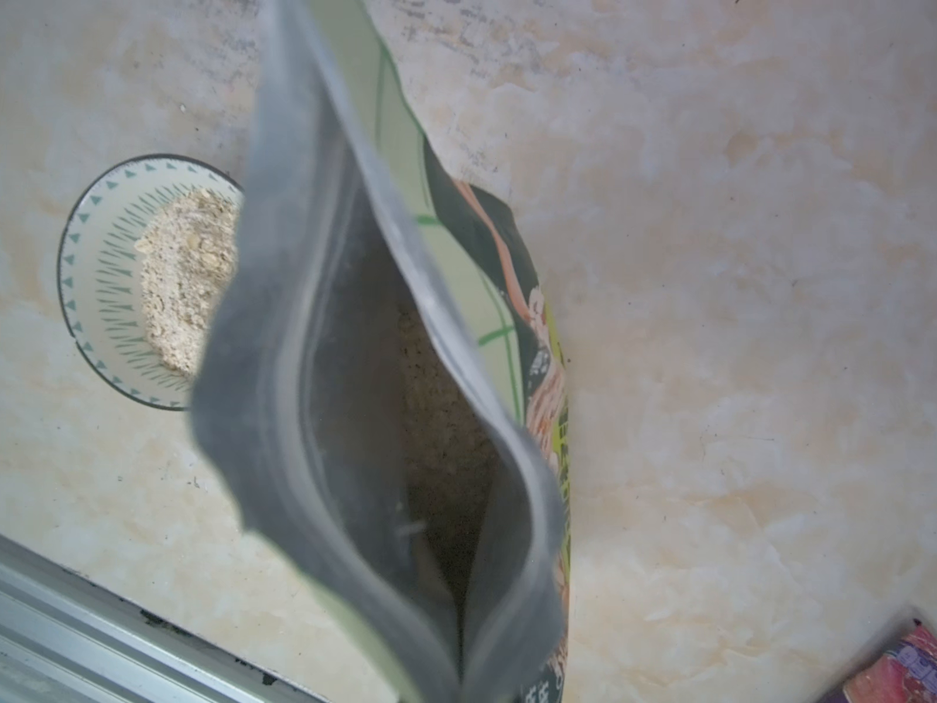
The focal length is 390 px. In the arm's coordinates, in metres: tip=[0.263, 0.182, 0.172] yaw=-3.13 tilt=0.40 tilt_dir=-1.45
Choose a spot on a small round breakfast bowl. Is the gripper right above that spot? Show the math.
Small round breakfast bowl: at (120, 201)
Going straight down, the gripper lands at: (482, 437)
Error right in the image ~ -0.181 m
Error up in the image ~ 0.121 m
Image right, in the arm's axes = (cos(yaw), sin(yaw)) = (cos(-3.13), sin(-3.13)) = (-1.000, -0.012)
Image up, in the arm's axes = (-sin(yaw), cos(yaw)) = (0.012, -1.000)
Move = error right * image right + error up * image up = -0.181 * (-1.000, -0.012) + 0.121 * (0.012, -1.000) = (0.182, -0.119) m
Goal = tip + move = (0.263, 0.182) + (0.182, -0.119) = (0.445, 0.063) m
Distance to move = sqrt(0.182**2 + (-0.119)**2) = 0.217 m
Lined up (within 0.02 m)? 0.217 >= 0.02, so no
